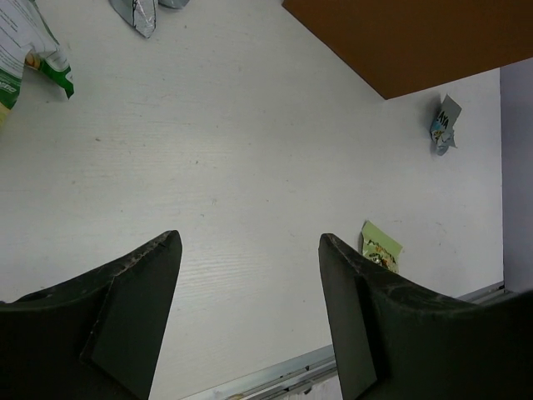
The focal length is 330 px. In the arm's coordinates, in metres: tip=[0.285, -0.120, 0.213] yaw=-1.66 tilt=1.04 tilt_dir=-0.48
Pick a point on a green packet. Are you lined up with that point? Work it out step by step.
Green packet: at (381, 249)
Spot straight below the gripper: (146, 227)
Error right in the picture ≈ 0.322 m
Error up in the picture ≈ -0.038 m
Picture right, in the arm's axes = (cos(yaw), sin(yaw)) = (cos(-1.66), sin(-1.66)) = (-0.089, -0.996)
Picture up, in the arm's axes = (-sin(yaw), cos(yaw)) = (0.996, -0.089)
Move = error right * picture right + error up * picture up = 0.322 * (-0.089, -0.996) + (-0.038) * (0.996, -0.089) = (-0.067, -0.317) m
Goal = tip + move = (0.285, -0.120) + (-0.067, -0.317) = (0.218, -0.437) m
Distance to move = sqrt((-0.067)^2 + (-0.317)^2) = 0.324 m
Lined up (within 0.02 m)? 0.324 >= 0.02, so no
